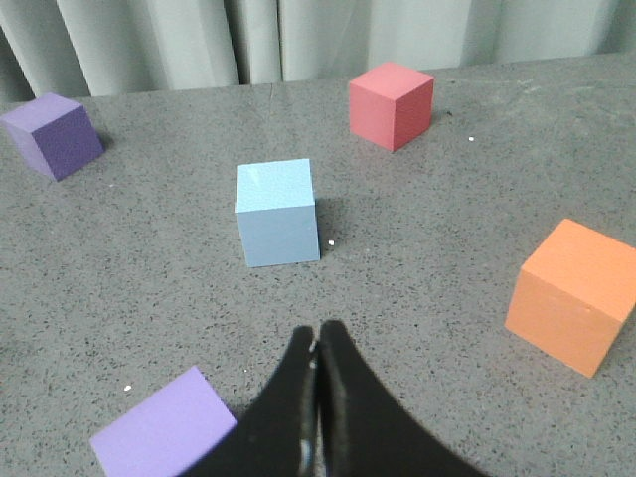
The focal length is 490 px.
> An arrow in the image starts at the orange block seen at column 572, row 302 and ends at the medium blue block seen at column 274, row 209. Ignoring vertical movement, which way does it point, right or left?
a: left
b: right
a
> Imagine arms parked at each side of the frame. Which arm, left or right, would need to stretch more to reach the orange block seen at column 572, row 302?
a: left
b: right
a
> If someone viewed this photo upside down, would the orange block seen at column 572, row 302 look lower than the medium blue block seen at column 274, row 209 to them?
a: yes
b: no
b
